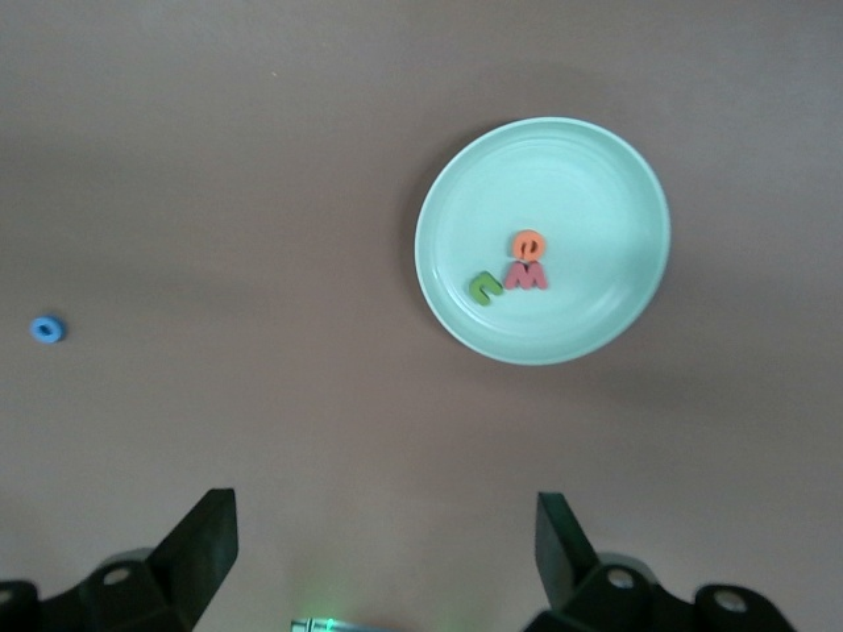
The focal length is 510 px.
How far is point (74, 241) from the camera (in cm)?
43.4
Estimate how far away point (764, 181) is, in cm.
40.2
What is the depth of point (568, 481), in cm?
51.5
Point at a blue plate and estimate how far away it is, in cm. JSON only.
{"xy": [560, 178], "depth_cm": 40.0}
